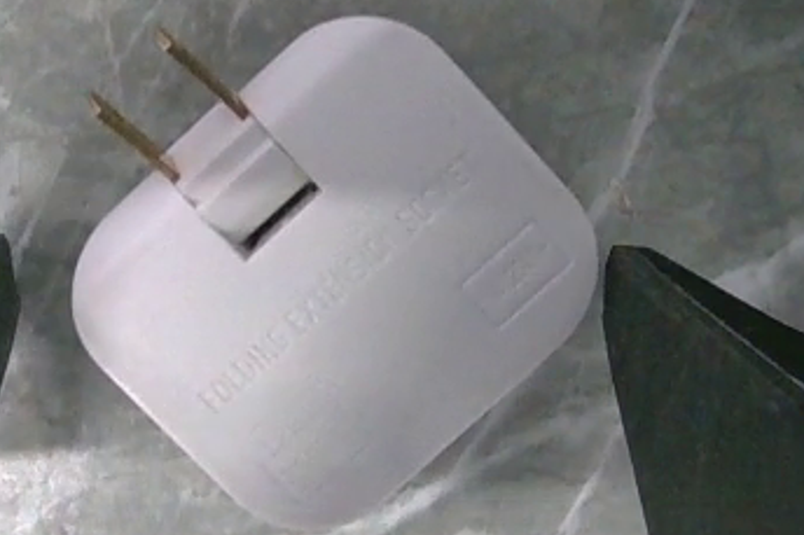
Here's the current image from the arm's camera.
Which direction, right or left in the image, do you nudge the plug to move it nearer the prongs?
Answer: Left
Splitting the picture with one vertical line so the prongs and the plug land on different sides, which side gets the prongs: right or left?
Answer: Left
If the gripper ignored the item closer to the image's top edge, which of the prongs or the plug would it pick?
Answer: The plug
